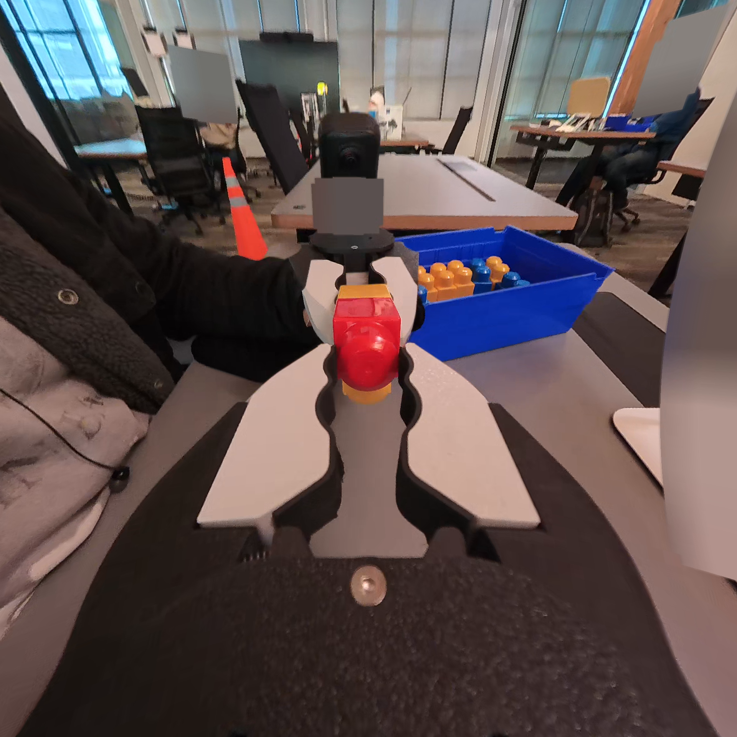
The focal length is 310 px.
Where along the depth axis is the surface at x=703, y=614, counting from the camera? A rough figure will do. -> 8 inches.
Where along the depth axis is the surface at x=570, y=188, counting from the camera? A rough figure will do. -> 121 inches.
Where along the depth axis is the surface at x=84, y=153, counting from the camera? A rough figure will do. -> 98 inches.
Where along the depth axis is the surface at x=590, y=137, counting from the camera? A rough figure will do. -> 98 inches.
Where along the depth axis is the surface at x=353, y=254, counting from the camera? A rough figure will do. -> 10 inches.
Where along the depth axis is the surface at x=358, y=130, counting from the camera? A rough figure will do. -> 8 inches.
